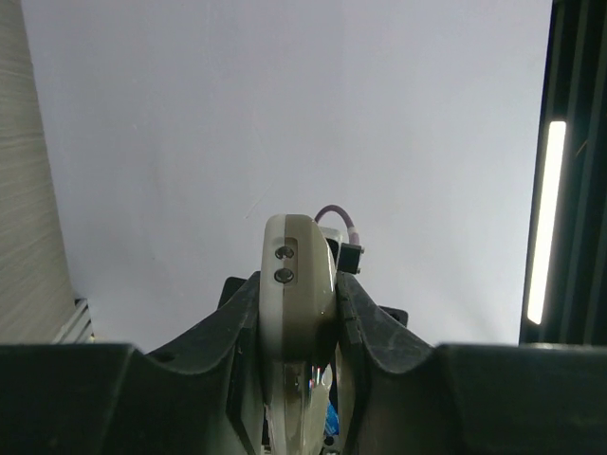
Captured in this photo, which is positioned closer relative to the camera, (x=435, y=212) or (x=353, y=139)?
(x=353, y=139)

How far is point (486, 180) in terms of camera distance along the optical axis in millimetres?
852

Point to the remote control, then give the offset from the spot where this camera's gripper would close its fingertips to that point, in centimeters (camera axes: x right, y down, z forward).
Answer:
[295, 285], offset (0.0, -0.3, -4.1)

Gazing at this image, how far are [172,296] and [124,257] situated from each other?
0.366ft

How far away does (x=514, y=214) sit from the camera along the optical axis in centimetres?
88.9

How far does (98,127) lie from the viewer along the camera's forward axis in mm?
667

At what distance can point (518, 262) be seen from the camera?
3.030ft

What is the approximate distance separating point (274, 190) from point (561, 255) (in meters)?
2.254

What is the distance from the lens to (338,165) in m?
0.776

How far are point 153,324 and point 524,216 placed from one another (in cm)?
80.8

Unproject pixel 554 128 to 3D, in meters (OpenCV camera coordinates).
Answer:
(1.403, -0.554, 2.263)

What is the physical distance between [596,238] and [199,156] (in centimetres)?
227.9

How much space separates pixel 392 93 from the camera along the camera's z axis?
0.763m

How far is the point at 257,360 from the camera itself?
0.108 metres

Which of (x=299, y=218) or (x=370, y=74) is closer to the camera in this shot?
(x=299, y=218)

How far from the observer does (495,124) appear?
0.825 meters

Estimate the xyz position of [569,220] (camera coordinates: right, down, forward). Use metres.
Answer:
(1.508, -0.040, 2.292)

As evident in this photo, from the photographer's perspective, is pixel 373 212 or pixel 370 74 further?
pixel 373 212
